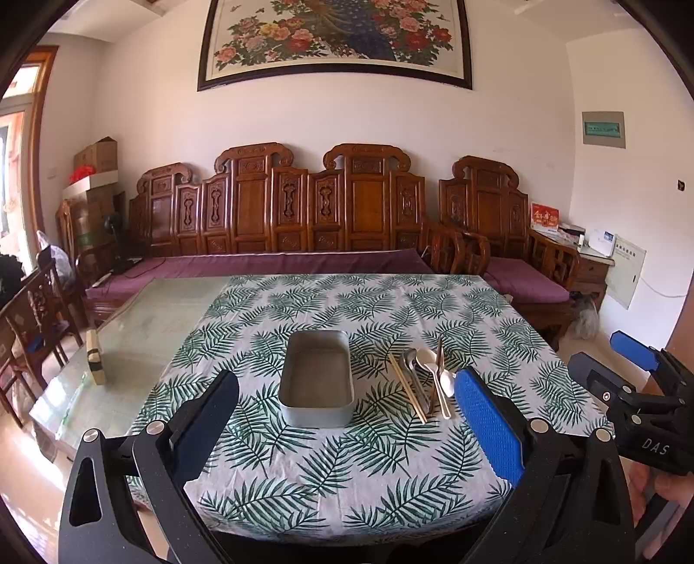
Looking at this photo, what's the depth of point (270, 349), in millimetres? About 578 millimetres
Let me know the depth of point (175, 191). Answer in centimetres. About 143.7 centimetres
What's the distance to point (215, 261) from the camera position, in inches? About 55.0 inches
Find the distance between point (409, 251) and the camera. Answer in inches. About 59.5 inches
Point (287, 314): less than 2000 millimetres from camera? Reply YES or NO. YES
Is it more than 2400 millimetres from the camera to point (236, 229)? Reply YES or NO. NO
